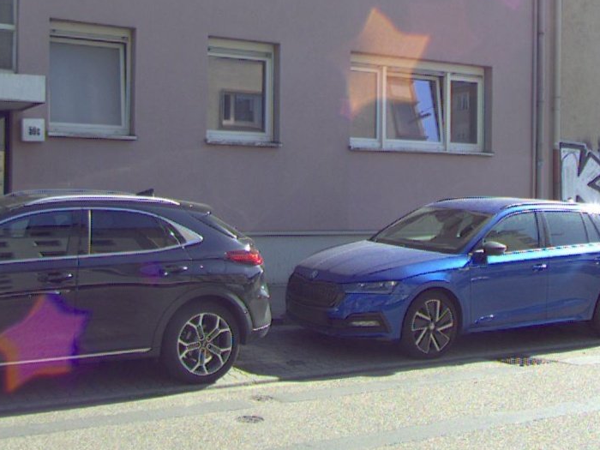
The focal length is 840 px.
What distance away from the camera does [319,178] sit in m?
12.8

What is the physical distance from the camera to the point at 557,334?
9.30 meters

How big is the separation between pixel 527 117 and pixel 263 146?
530 cm

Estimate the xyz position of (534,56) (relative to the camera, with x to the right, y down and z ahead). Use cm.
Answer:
(408, -285, 1490)

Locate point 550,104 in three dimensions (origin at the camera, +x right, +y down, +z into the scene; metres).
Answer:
(4.44, -2.08, 15.24)

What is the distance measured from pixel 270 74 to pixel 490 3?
4518 mm

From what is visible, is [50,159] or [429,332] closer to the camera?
[429,332]

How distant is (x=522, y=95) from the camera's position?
14946 millimetres

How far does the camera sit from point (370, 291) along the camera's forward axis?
319 inches

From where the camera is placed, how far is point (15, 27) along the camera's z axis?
33.7ft

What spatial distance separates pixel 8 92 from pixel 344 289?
4.36 m

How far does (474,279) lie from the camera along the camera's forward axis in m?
8.56

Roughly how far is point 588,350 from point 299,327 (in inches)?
114

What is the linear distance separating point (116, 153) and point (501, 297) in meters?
5.31

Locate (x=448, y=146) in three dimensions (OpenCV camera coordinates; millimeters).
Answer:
(2434, -1257, 14034)

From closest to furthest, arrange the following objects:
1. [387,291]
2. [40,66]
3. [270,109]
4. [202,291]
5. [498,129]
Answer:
[202,291] < [387,291] < [40,66] < [270,109] < [498,129]

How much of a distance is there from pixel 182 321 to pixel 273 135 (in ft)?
18.7

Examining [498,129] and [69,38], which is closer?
[69,38]

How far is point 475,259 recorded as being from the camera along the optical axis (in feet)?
28.0

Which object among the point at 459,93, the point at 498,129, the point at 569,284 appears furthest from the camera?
the point at 459,93

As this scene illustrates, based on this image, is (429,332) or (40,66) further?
(40,66)

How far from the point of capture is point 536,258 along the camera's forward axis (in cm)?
898

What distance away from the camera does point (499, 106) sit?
48.0ft
